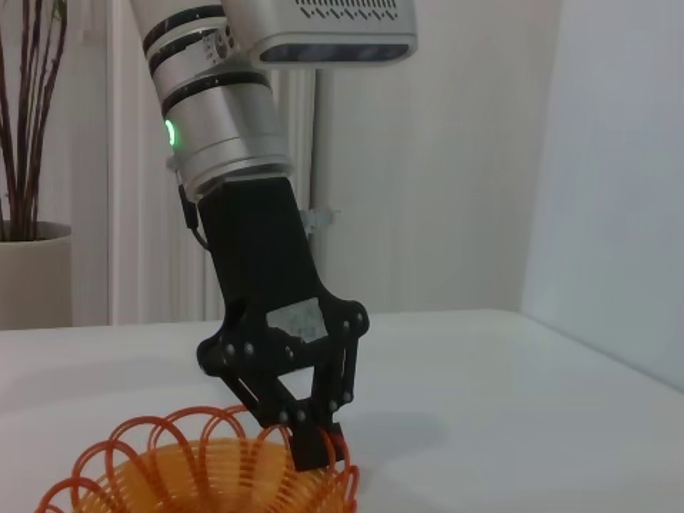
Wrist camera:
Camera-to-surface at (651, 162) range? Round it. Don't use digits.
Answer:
seventy centimetres
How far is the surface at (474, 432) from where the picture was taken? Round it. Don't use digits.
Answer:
fifty-five centimetres
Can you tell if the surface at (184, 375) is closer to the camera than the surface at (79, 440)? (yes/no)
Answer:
no
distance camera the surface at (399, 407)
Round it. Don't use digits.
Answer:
fifty-eight centimetres
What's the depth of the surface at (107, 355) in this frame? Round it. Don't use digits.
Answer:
sixty-five centimetres
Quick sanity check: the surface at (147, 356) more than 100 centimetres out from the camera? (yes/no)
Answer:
no
